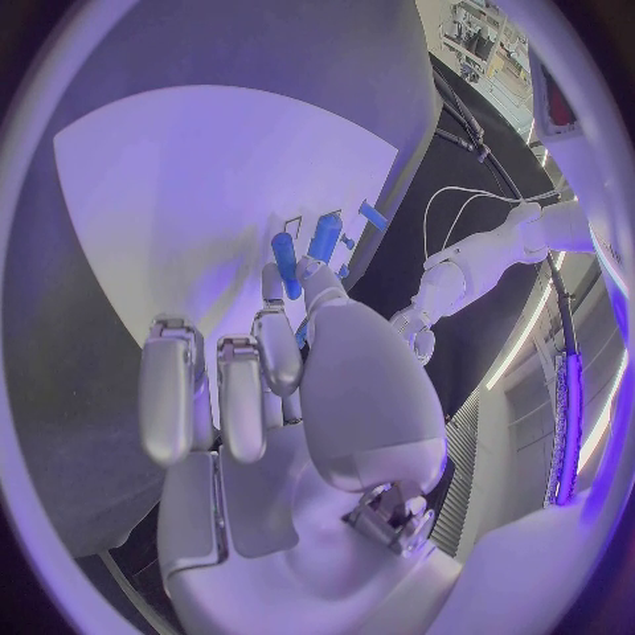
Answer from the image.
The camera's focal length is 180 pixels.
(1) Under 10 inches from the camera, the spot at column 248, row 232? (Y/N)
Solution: Y.
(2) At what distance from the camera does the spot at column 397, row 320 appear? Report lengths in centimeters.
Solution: Looking through the camera, the spot at column 397, row 320 is about 34.9 centimeters away.
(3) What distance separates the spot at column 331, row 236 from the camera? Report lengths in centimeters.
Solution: The spot at column 331, row 236 sits 15.1 centimeters from the camera.
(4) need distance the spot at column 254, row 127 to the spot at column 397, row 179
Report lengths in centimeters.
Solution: The Euclidean distance from the spot at column 254, row 127 to the spot at column 397, row 179 measures 40.5 centimeters.
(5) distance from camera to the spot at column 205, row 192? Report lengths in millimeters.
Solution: The distance between the lens and the spot at column 205, row 192 is 70 millimeters.
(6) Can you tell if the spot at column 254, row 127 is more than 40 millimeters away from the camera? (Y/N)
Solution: Y.
